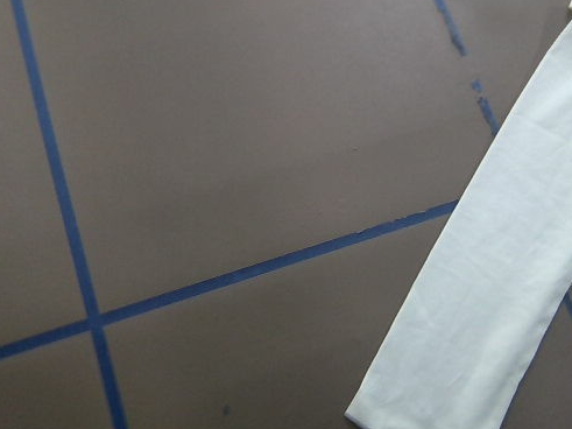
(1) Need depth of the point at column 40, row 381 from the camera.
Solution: About 16.7 inches.
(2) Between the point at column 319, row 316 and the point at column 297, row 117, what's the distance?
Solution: About 7.3 inches apart.
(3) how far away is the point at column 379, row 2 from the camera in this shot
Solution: Depth: 21.7 inches.
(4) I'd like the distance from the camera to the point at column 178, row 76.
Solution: It's roughly 19.9 inches from the lens.
